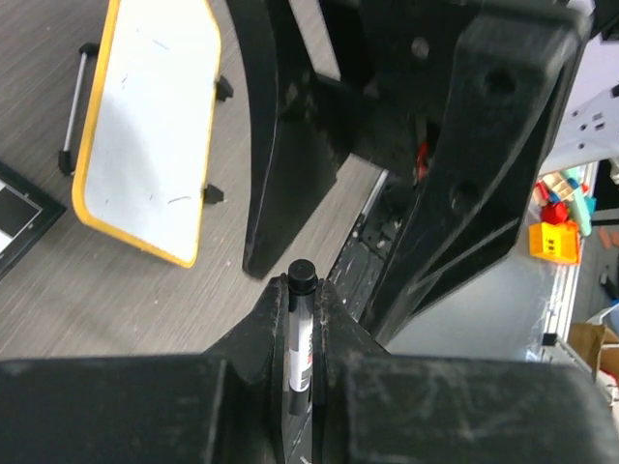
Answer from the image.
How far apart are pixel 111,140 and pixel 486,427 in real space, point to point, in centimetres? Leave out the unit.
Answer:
31.4
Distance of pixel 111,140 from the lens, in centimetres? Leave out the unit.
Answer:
29.3
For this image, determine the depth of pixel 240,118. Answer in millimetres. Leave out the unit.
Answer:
551
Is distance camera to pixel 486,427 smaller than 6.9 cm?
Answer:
yes
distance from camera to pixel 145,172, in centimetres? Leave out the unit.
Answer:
34.3
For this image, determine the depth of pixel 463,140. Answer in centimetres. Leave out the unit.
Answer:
10.9
